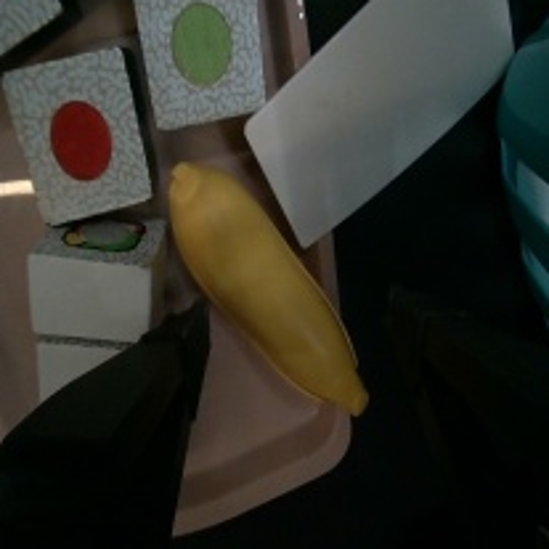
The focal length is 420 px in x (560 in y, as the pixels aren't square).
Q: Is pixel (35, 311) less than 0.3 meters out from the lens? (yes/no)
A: Yes.
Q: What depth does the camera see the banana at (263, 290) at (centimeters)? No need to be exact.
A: The banana at (263, 290) lies at roughly 14 centimeters from the camera.
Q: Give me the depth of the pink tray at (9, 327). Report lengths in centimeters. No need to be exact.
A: Along the camera's viewing axis, the pink tray at (9, 327) is 17 centimeters out.
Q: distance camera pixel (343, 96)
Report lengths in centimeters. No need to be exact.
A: The camera is separated from pixel (343, 96) by 15 centimeters.
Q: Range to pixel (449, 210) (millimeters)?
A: Pixel (449, 210) lies at roughly 189 millimeters from the camera.
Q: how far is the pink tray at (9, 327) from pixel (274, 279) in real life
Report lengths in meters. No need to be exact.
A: In the real scene, pixel (274, 279) and the pink tray at (9, 327) are separated by 0.11 meters, point to point.
